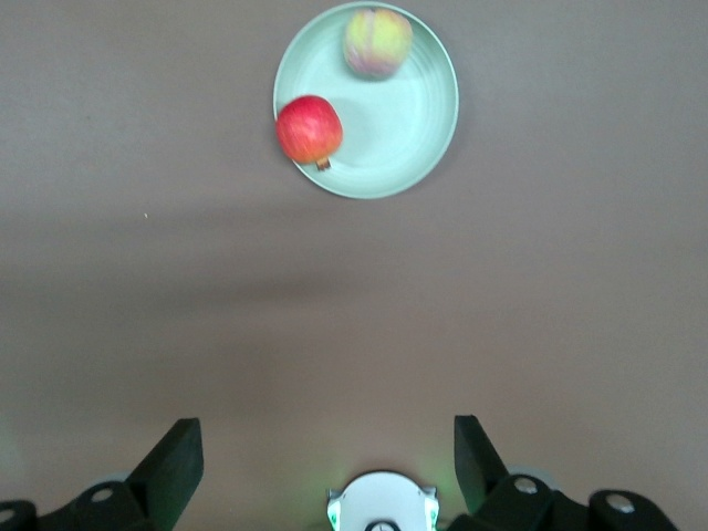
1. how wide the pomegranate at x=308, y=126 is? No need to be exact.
77 millimetres.
